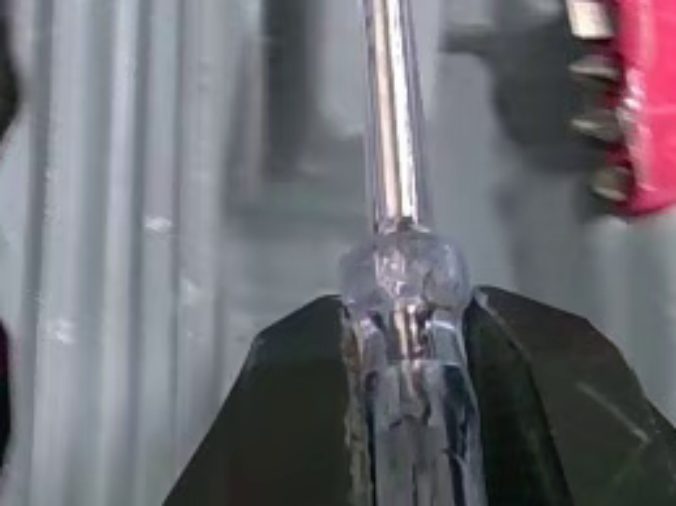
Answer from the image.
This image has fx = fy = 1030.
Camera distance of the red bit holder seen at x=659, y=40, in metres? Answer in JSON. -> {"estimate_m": 0.136}
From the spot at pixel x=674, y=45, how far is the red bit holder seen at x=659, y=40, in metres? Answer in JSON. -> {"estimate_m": 0.002}
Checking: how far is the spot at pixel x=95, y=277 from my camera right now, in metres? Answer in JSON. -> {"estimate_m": 0.110}
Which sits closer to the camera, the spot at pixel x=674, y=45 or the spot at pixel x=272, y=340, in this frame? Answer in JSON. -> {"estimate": "spot at pixel x=272, y=340"}
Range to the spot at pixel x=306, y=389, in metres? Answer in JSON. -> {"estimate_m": 0.080}
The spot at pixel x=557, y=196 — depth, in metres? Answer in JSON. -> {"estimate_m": 0.136}
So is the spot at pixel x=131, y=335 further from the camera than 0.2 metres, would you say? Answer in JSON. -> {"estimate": false}
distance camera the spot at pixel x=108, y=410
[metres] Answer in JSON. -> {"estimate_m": 0.109}
